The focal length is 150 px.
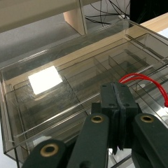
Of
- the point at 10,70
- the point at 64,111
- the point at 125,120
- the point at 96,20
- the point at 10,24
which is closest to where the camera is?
the point at 125,120

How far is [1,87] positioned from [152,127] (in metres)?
0.189

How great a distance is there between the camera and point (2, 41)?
6.958 feet

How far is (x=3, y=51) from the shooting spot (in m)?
1.926

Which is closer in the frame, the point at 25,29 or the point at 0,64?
the point at 0,64

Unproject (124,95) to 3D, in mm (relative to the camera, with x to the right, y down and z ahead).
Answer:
(25, 7, 90)

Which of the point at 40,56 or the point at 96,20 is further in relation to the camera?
the point at 96,20

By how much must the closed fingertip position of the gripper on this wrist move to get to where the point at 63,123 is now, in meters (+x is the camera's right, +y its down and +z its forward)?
(-0.042, 0.031, 0.040)

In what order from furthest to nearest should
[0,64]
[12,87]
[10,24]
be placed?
[0,64] > [10,24] > [12,87]

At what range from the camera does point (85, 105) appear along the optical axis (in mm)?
157

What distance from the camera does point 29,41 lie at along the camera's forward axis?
201.1cm

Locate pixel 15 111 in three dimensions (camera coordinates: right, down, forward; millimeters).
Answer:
(-73, 30, 172)

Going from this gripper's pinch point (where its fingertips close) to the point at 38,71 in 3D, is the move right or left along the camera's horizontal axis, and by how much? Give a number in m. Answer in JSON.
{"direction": "left", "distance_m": 0.084}

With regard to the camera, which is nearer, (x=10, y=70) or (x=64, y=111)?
(x=64, y=111)

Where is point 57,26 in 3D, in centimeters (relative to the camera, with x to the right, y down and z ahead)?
(-36.7, -82.2, 221.0)

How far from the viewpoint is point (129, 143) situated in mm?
81

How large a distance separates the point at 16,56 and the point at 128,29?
69.74 inches

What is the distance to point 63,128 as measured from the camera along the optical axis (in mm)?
166

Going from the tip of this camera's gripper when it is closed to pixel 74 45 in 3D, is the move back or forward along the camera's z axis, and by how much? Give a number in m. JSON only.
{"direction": "forward", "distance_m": 0.131}

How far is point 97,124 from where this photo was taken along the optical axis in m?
0.068

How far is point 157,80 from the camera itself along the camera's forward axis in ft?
0.651

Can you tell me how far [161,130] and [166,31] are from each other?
452mm

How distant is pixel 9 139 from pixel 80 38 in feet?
0.577

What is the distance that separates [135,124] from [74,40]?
205 millimetres

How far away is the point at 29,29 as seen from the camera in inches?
88.73

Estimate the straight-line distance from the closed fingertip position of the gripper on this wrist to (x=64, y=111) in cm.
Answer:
6.3

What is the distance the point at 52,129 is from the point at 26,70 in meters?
0.106
